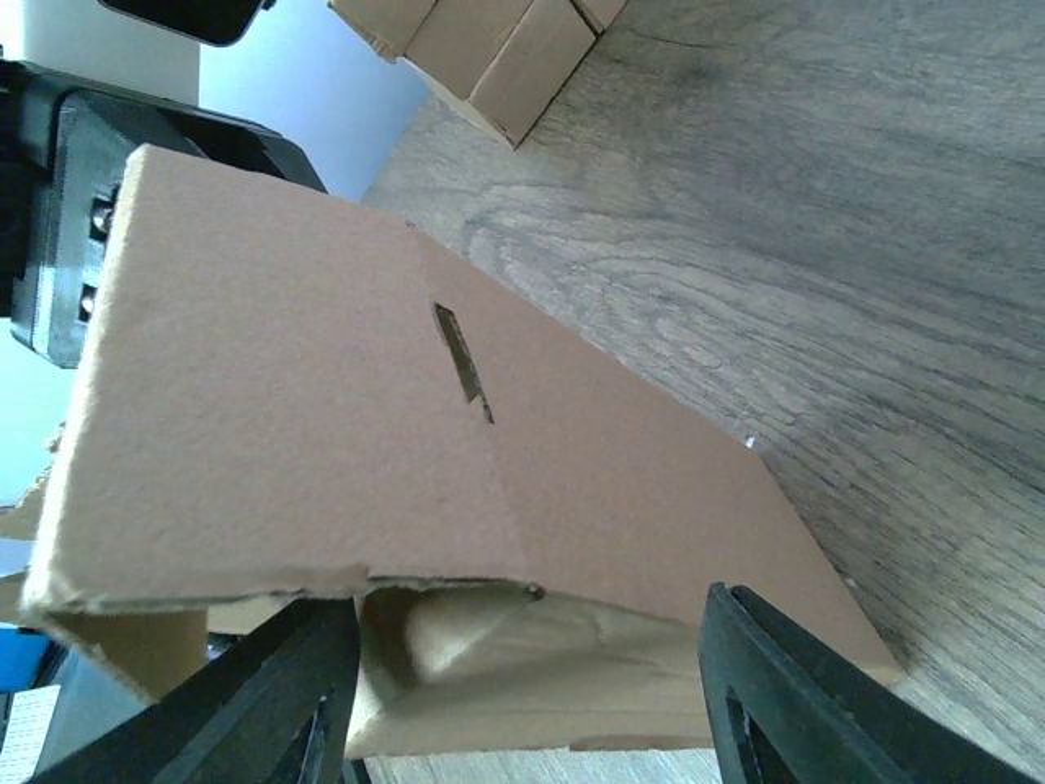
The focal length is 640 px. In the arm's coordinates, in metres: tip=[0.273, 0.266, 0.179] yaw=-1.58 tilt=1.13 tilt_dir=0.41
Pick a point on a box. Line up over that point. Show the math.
Box: pixel (317, 409)
Going straight down, the gripper lands at: (529, 622)
Gap right in the image: about -0.004 m
Gap up in the image: about 0.021 m
Image right, in the arm's axes = (cos(yaw), sin(yaw)) = (cos(-1.58), sin(-1.58)) = (-0.009, -1.000)
Image up, in the arm's axes = (-sin(yaw), cos(yaw)) = (1.000, -0.009)
Move = gap right * image right + gap up * image up = -0.004 * (-0.009, -1.000) + 0.021 * (1.000, -0.009) = (0.021, 0.004) m
Goal = tip + move = (0.273, 0.266) + (0.021, 0.004) = (0.294, 0.270) m
Distance to move = sqrt(0.021^2 + 0.004^2) = 0.021 m
Lined up before moving (within 0.02 m)? 0.021 >= 0.02, so no
